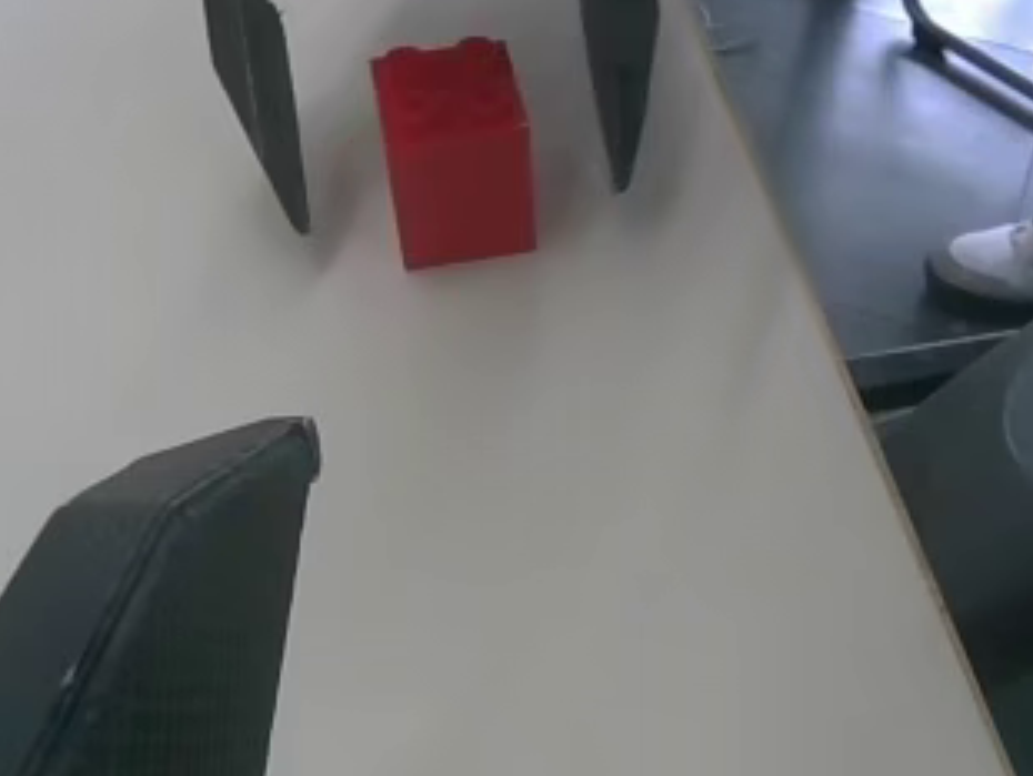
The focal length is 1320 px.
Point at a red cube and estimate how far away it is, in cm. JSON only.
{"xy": [454, 108], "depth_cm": 26.7}
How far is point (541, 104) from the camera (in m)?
0.32
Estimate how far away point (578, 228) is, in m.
0.30
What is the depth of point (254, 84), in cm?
27.5
